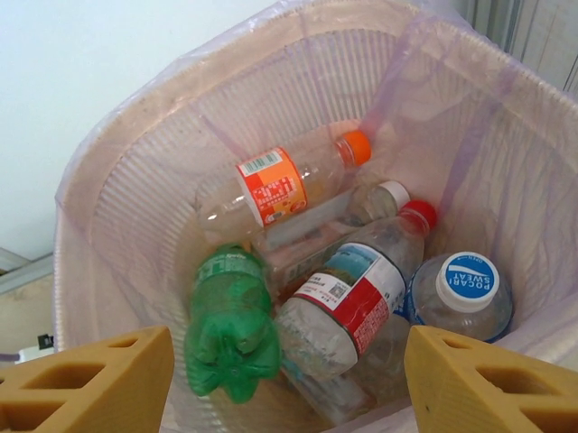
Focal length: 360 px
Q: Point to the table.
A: I'd need a view that shows the table, and this one doesn't.
Q: Do you have the bin in sight? Write 1 for yes and 0 for no.
A: 1
